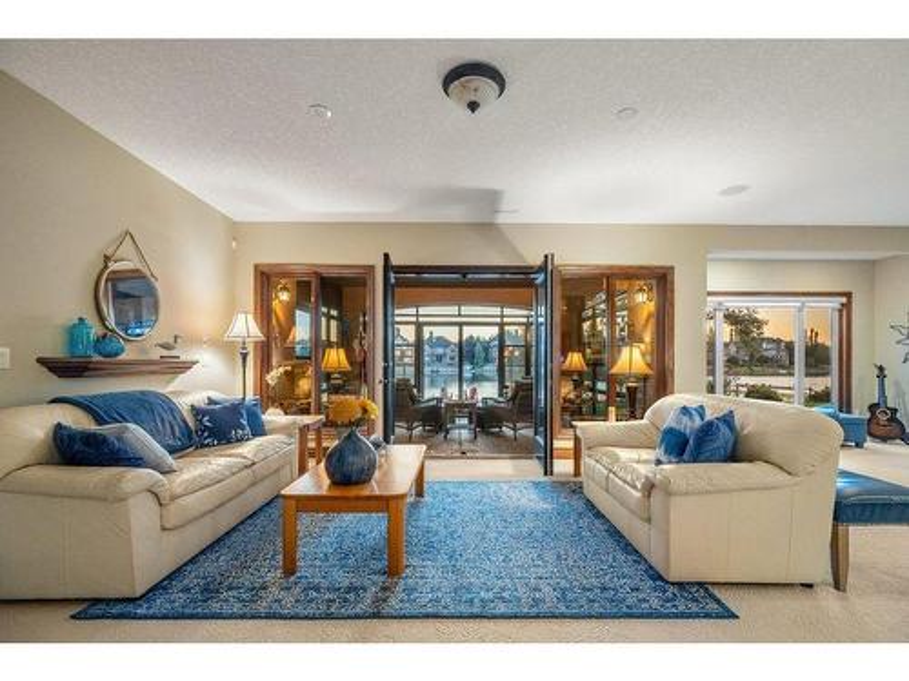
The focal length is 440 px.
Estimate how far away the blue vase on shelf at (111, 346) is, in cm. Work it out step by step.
Endpoints: (93, 345), (125, 345)
True size ~ 22.0 cm
Apparent size = 125 - 93 = 32 px
Depth = focal length * true size / apparent size = 440 * 22.0 / 32 = 302.5 cm
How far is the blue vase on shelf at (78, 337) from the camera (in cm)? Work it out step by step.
Endpoints: (80, 316), (80, 357)
True size ~ 26.7 cm
Apparent size = 357 - 316 = 41 px
Depth = focal length * true size / apparent size = 440 * 26.7 / 41 = 286.5 cm
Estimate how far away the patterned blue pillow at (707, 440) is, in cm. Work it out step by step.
Endpoints: (689, 437), (737, 437)
True size ~ 27.1 cm
Apparent size = 737 - 689 = 48 px
Depth = focal length * true size / apparent size = 440 * 27.1 / 48 = 248.4 cm
